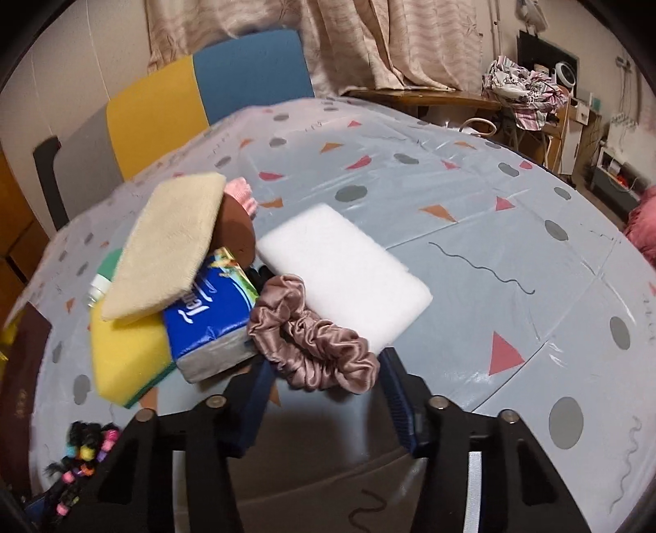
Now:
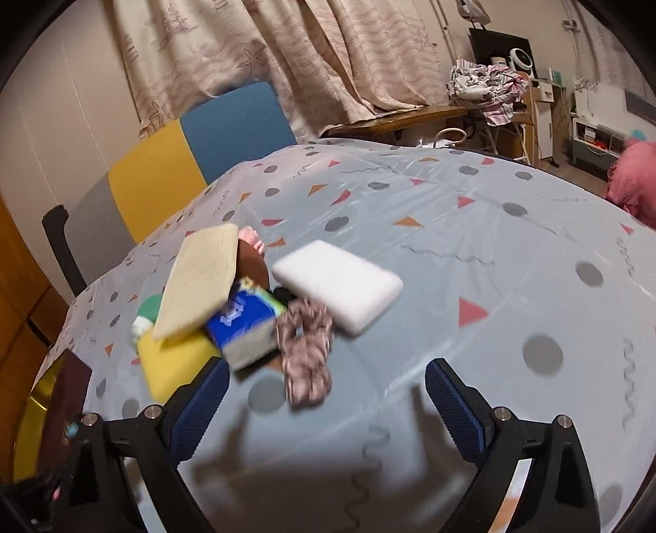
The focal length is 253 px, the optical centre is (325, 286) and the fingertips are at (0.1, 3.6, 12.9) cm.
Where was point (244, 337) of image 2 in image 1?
[206, 346]
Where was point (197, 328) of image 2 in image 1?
[152, 313]
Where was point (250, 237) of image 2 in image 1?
[240, 192]
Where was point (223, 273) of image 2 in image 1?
[193, 242]
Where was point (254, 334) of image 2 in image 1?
[220, 343]
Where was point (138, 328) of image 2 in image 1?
[96, 289]
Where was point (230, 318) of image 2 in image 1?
[192, 312]
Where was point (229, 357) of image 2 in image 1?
[186, 368]
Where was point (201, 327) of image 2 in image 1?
[157, 313]
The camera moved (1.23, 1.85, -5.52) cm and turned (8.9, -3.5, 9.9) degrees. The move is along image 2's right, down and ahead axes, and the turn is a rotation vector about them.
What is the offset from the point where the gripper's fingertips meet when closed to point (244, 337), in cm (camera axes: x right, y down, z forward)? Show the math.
In image 1: (206, 346)
Lens distortion: large, but it has little effect on this depth
Without the rotation = (206, 346) rotated by (-8.9, 3.5, -9.9) degrees = (234, 406)
Parallax in y = 406 − 337 = 69 px
Pixels from centre = 406 − 286 = 120 px
Depth = (focal length × move down − pixels from centre × move ahead) ÷ parallax = (253 × 1.85 − 120 × (-5.52)) ÷ 69 = (468.05 − (-662.4)) ÷ 69 = 1130.45 ÷ 69 = 16.4 cm
Right of the camera ≈ -5.5 cm
Down from the camera ≈ 3.5 cm
From the fingertips = (right, down, depth) − fingertips = (-5.5, 3.5, 16.4) − (0.1, 3.6, 12.9) = (-5.6, -0.1, 3.5) cm
Between the fingers? no
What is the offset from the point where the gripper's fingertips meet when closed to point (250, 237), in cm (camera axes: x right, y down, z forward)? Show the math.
In image 1: (240, 192)
Lens distortion: too large to triangulate
Estimated depth ≈ 28.3 cm
Right of the camera ≈ -8.8 cm
Down from the camera ≈ -5.7 cm
From the fingertips = (right, down, depth) − fingertips = (-8.8, -5.7, 28.3) − (0.1, 3.6, 12.9) = (-8.9, -9.3, 15.4) cm
Between the fingers? no
